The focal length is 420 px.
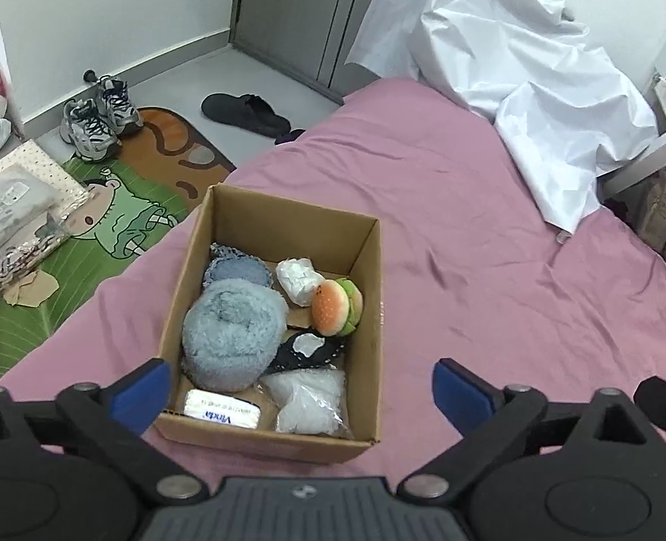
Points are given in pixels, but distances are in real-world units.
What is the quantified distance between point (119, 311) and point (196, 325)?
10.3cm

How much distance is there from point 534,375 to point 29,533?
45.5 centimetres

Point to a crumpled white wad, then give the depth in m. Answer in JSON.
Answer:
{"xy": [299, 274], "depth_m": 0.370}

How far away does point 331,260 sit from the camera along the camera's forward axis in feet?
1.325

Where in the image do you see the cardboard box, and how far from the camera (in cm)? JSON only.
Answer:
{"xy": [367, 280], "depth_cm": 35.5}

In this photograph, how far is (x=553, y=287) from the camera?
487 millimetres

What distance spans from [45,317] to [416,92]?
844 millimetres

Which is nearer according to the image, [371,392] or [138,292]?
[371,392]

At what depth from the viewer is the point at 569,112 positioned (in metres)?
0.673

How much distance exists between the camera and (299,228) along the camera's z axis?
37.3 centimetres

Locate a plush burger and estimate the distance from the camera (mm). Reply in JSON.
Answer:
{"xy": [337, 306], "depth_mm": 339}

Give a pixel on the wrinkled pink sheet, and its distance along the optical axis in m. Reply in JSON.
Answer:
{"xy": [507, 252], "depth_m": 0.507}

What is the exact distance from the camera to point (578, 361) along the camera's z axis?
43.0 cm

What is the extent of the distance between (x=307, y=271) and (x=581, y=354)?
343 mm

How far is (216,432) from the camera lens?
0.812 feet

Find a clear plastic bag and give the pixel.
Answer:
[310, 400]

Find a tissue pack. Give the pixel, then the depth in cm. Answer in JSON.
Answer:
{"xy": [223, 409], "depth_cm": 26.1}

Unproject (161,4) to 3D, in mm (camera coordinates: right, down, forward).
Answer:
(-539, -864, 1087)

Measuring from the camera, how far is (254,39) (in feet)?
4.688

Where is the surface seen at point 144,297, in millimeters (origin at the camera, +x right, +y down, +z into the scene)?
(-171, 25, 358)

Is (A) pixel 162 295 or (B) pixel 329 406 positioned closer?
(B) pixel 329 406

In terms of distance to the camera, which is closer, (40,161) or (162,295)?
(162,295)

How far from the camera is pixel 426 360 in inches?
15.56
